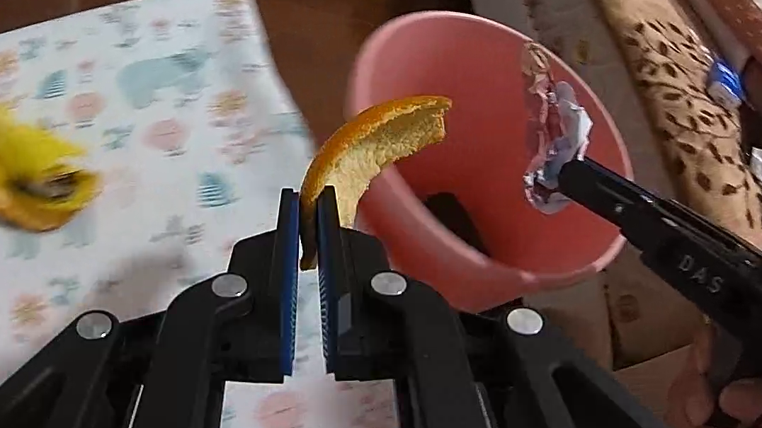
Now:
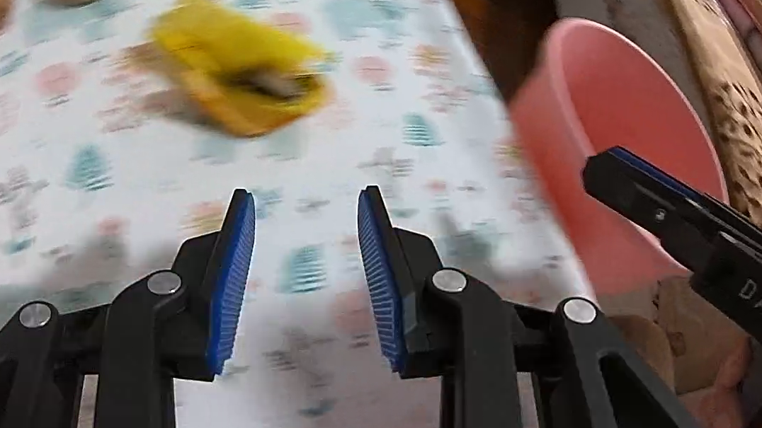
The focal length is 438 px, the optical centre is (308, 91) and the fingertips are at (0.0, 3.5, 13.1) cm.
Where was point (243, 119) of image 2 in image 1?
[33, 219]
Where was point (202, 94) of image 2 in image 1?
out of view
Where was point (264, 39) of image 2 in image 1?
[25, 150]
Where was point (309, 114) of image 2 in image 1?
[92, 201]
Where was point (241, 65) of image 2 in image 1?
[16, 175]
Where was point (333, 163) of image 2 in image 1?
[122, 243]
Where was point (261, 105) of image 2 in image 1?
[42, 205]
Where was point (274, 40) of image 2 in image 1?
[31, 150]
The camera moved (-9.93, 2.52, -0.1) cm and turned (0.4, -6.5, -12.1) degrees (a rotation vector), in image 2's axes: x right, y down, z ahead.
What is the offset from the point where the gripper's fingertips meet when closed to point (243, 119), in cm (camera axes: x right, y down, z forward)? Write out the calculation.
Same point in image 1: (33, 219)
Lens distortion: too large to triangulate
Estimated depth ~ 20.1 cm
Right of the camera = (x - centre x) * depth / focal length = (243 - 308) * 20.1 / 438 = -3.0 cm
Down from the camera = (y - centre y) * depth / focal length = (119 - 91) * 20.1 / 438 = 1.3 cm
From the fingertips = (right, down, depth) - fingertips = (-3.0, 1.3, 20.1) - (0.0, 3.5, 13.1) = (-3.0, -2.2, 7.0) cm
Between the fingers? no
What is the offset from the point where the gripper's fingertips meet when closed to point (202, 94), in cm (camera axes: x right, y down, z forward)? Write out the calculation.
Same point in image 1: out of view, so can't triangulate
Estimated depth ~ 19.5 cm
Right of the camera = (x - centre x) * depth / focal length = (202 - 308) * 19.5 / 438 = -4.7 cm
Down from the camera = (y - centre y) * depth / focal length = (94 - 91) * 19.5 / 438 = 0.1 cm
From the fingertips = (right, down, depth) - fingertips = (-4.7, 0.1, 19.5) - (0.0, 3.5, 13.1) = (-4.7, -3.4, 6.4) cm
Between the fingers? no
